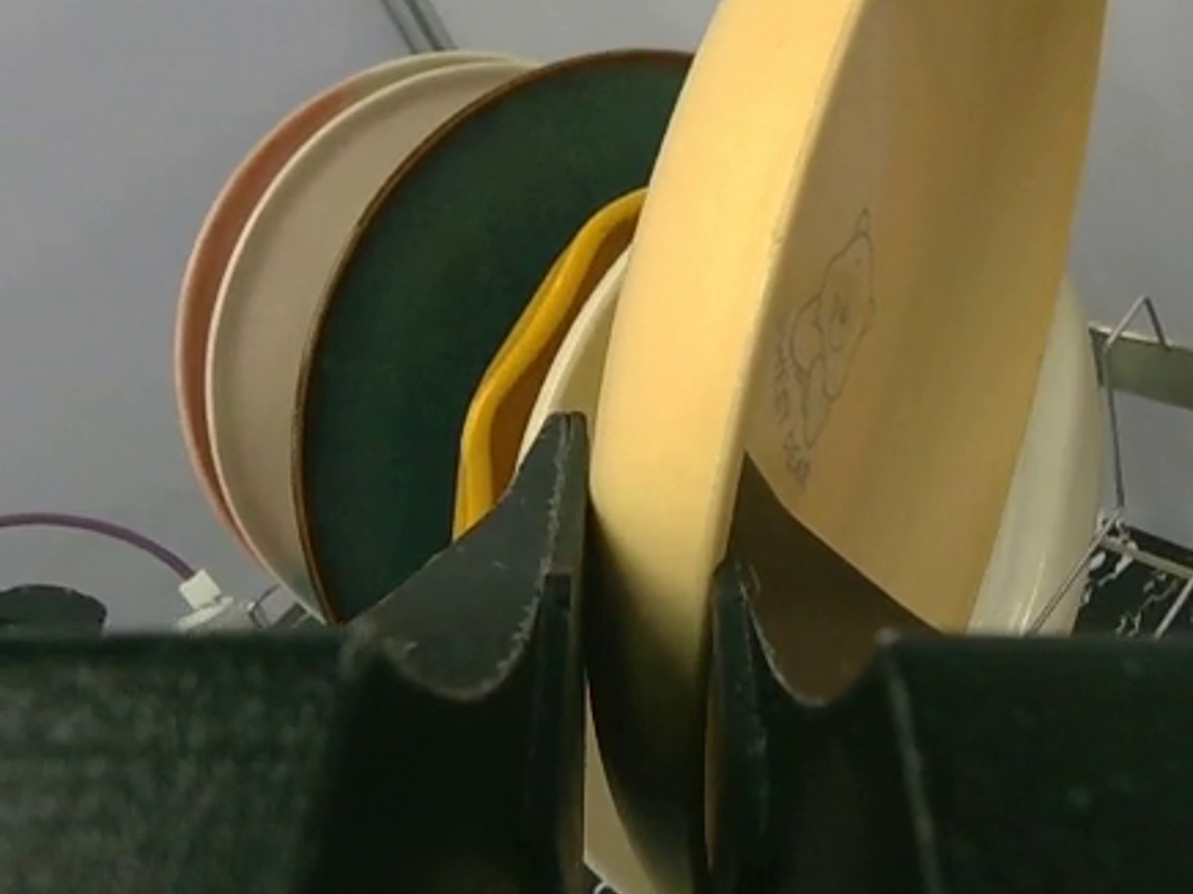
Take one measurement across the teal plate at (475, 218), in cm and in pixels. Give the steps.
Physical size: about 14.5 cm
Opposite edges: (308, 556), (584, 57)
Apparent size = sqrt((584 - 308)^2 + (556 - 57)^2) = 570 px
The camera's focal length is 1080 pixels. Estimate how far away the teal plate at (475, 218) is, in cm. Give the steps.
Depth = focal length * physical size / apparent size = 1080 * 14.5 / 570 = 27.5 cm
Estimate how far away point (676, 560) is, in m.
0.10
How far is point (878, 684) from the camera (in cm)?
3.5
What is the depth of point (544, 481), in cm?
11.4
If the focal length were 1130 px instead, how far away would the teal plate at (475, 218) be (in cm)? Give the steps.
Depth = focal length * physical size / apparent size = 1130 * 14.5 / 570 = 28.7 cm
